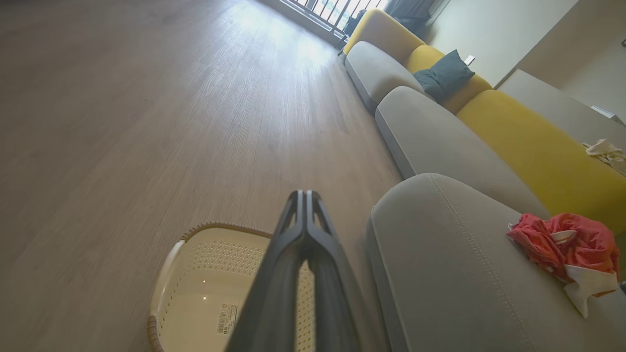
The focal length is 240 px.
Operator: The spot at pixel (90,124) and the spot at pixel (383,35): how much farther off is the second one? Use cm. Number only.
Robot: 179.0
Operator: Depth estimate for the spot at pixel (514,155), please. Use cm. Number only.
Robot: 130.9
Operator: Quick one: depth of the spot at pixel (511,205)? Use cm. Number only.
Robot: 93.6
